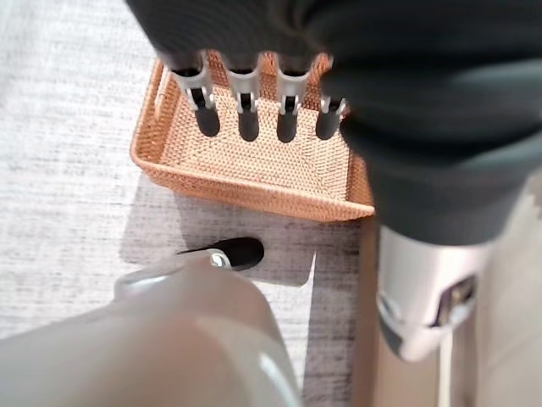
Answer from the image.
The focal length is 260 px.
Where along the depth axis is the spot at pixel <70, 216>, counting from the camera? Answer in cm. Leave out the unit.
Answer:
56.6
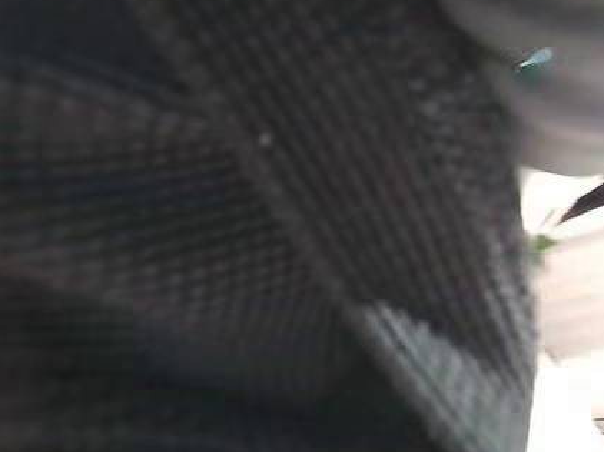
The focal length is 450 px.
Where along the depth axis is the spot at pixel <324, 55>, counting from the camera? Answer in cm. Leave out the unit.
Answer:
6.6
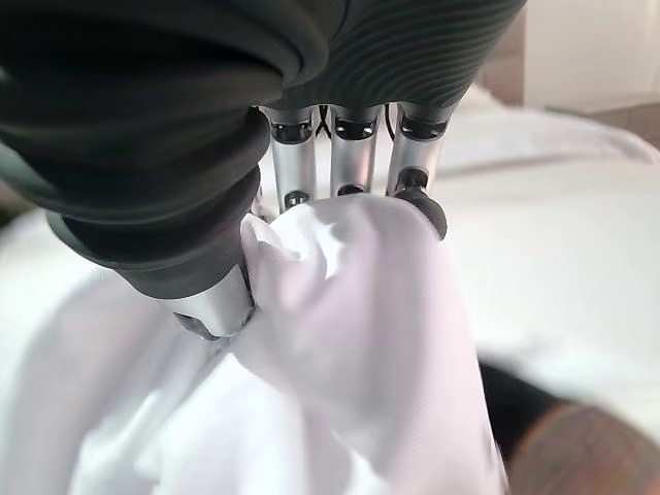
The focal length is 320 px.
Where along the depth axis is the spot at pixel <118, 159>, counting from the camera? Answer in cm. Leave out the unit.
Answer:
4.7
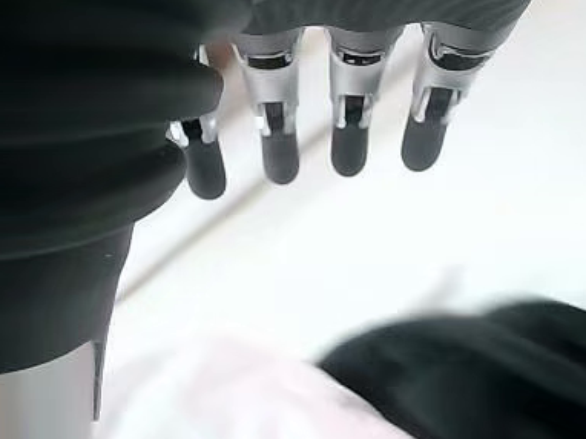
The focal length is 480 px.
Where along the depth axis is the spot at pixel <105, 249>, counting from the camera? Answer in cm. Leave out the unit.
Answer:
6.3
